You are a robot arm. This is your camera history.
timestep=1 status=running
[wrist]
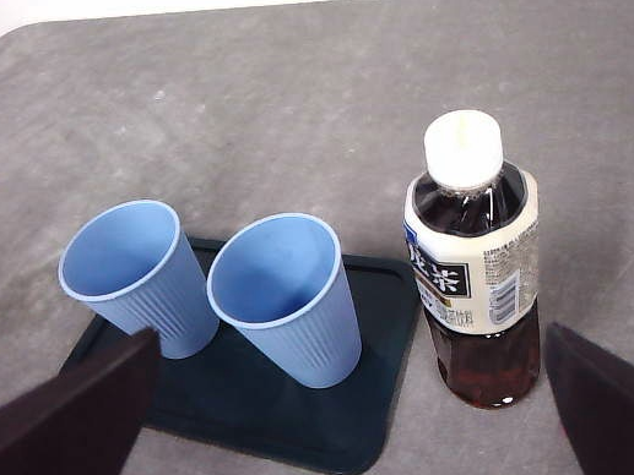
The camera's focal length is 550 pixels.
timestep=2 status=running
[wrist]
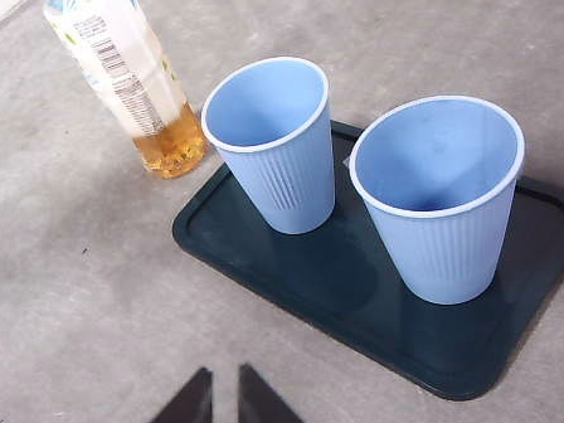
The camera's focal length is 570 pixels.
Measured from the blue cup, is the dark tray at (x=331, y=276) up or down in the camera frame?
down
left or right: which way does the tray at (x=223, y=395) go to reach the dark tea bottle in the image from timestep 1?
right
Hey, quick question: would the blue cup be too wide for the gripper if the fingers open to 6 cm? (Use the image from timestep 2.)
yes
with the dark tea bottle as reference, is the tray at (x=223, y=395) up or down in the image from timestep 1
down
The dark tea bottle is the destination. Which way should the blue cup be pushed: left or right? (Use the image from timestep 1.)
right
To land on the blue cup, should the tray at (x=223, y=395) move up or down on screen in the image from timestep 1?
up
